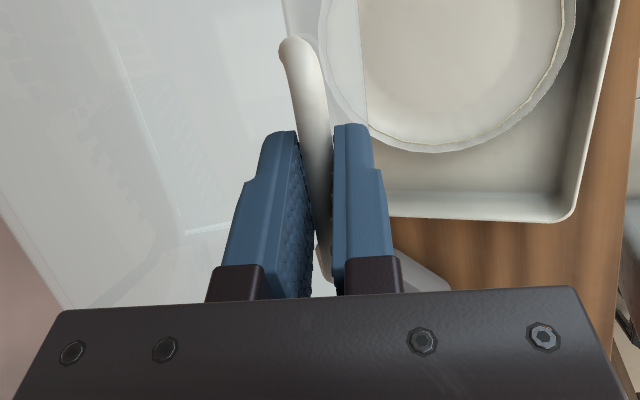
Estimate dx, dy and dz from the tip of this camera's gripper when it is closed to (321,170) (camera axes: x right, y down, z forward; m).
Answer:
(-0.001, 0.001, -0.015)

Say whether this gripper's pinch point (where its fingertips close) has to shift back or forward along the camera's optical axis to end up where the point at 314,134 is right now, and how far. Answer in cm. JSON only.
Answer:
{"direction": "back", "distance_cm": 2.1}

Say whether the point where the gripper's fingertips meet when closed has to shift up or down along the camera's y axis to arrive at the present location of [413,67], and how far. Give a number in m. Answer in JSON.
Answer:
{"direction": "up", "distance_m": 0.114}

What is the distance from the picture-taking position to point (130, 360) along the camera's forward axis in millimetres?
66

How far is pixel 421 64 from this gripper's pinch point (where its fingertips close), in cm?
26.9

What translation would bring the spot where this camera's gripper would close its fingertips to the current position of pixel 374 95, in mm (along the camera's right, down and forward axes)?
(53, -95, 251)

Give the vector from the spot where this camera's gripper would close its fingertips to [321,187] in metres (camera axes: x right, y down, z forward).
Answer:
(-0.001, 0.006, -0.012)

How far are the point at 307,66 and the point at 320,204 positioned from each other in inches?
1.65

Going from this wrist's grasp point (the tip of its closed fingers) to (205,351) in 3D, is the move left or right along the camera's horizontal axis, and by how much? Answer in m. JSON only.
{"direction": "left", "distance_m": 0.021}

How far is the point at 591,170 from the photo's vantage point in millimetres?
389

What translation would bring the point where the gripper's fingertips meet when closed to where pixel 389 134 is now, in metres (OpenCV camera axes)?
(0.069, -0.057, 0.256)

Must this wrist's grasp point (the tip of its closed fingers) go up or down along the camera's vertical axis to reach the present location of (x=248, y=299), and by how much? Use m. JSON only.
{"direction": "down", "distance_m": 0.029}

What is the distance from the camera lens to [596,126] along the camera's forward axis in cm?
36.7

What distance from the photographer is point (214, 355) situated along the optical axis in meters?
0.064

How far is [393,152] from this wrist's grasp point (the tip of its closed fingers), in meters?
0.321

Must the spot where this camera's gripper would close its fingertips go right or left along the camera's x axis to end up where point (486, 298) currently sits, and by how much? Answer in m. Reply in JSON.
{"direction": "right", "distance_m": 0.026}

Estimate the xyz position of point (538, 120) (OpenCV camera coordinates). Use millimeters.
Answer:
(214, -78, 376)

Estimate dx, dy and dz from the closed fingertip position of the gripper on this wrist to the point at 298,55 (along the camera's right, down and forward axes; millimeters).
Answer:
(-7, -30, -25)
